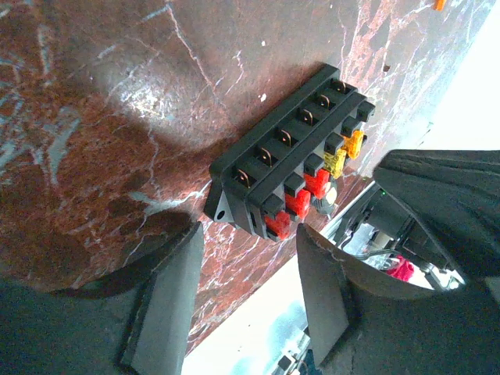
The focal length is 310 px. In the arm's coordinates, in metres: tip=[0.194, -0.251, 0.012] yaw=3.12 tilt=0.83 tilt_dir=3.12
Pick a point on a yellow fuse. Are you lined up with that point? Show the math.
Yellow fuse: pixel (333, 162)
Where the gripper would land if lowered straight down: (238, 225)
Gap right in the image ≈ 0.053 m
Gap up in the image ≈ 0.015 m
Image right, in the arm's axes = (cos(yaw), sin(yaw)) = (cos(3.12), sin(3.12)) = (-1.000, 0.022)
Image up, in the arm's axes = (-sin(yaw), cos(yaw)) = (-0.022, -1.000)
Move = gap right * image right + gap up * image up = 0.053 * (-1.000, 0.022) + 0.015 * (-0.022, -1.000) = (-0.053, -0.014) m
New position = tip + move = (0.194, -0.251) + (-0.053, -0.014) = (0.141, -0.265) m
Length of the move = sqrt((-0.053)^2 + (-0.014)^2) = 0.055 m
Lined up (within 0.02 m)? 0.055 >= 0.02, so no
